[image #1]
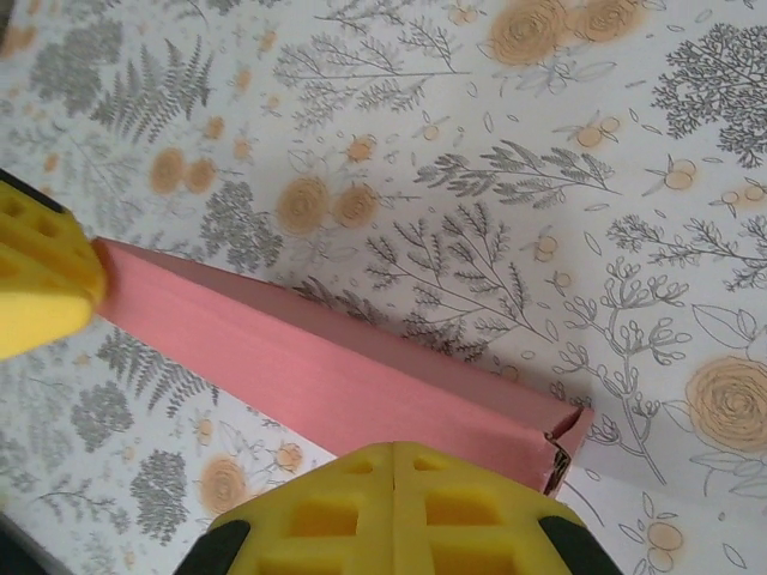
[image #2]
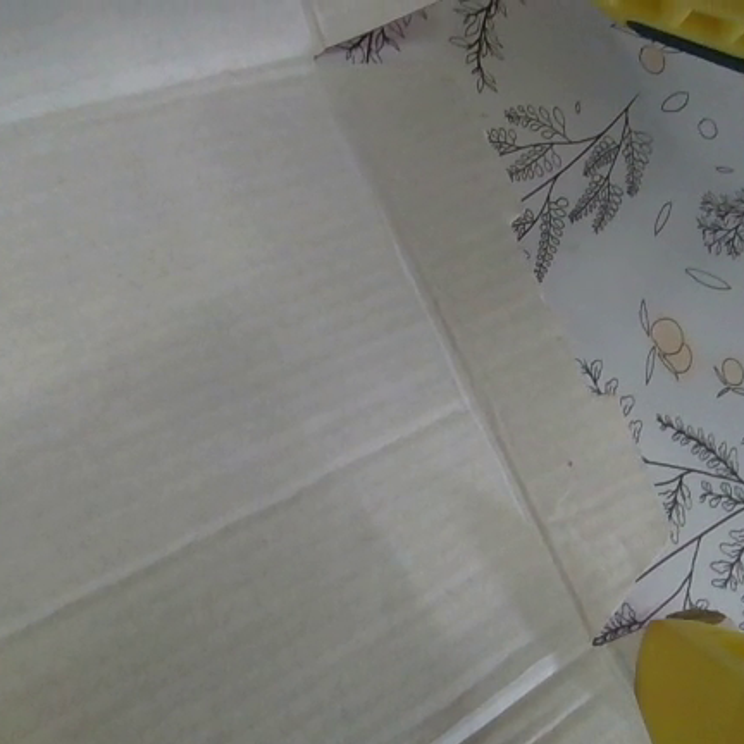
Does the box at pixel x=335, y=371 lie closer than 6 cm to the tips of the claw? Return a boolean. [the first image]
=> True
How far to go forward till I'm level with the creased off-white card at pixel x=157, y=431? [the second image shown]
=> About 3.0 cm, forward only.
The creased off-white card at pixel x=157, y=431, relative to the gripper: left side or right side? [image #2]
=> That's left.
